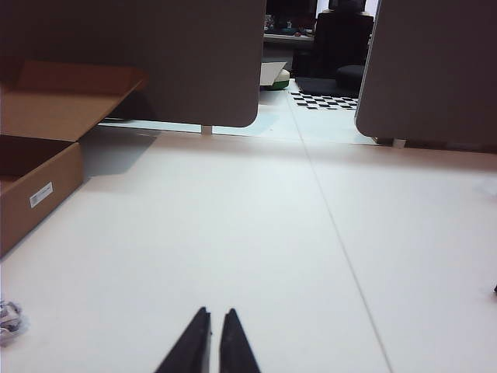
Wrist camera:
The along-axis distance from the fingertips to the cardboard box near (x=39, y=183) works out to 27.2 cm.
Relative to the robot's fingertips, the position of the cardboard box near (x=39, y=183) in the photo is higher.
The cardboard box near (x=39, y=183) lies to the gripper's left.
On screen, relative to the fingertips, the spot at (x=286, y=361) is lower.
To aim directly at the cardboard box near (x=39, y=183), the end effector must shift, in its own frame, down.
